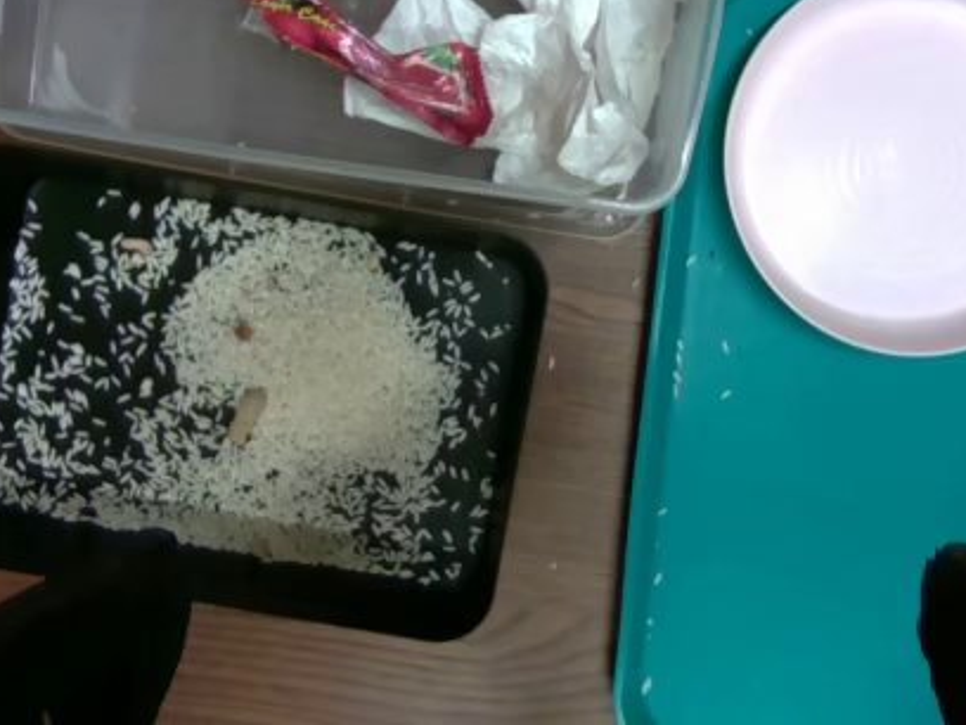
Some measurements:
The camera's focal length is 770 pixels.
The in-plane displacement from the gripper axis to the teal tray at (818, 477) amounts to 0.130 m to the right and 0.177 m down.
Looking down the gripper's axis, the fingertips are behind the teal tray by 0.237 m.
